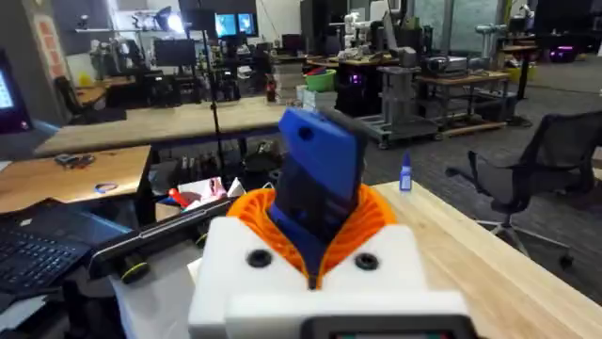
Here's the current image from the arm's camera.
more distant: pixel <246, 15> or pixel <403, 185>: Pixel <246, 15>.
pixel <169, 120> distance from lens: 219 cm.
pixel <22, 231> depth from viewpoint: 82 cm.
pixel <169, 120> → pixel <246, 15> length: 345 cm.
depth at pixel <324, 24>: 526 cm.
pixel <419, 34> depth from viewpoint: 445 cm.
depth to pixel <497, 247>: 72 cm.
